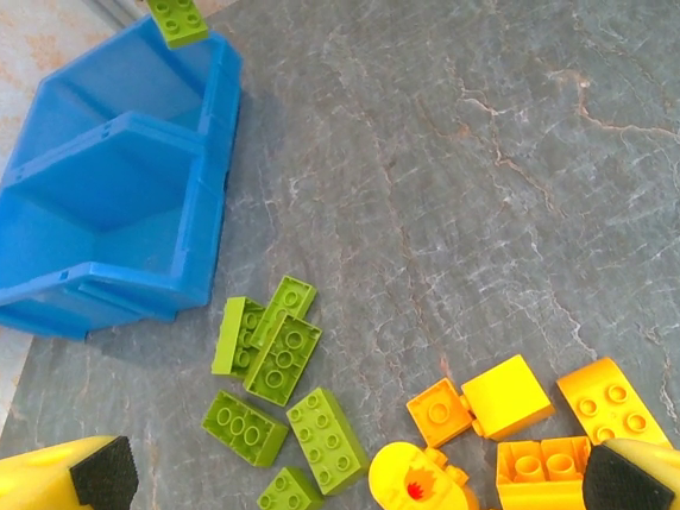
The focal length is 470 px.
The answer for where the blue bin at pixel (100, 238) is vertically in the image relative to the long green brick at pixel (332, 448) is up.
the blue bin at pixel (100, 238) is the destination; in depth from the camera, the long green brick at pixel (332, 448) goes farther
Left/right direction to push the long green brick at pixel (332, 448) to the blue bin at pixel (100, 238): left.
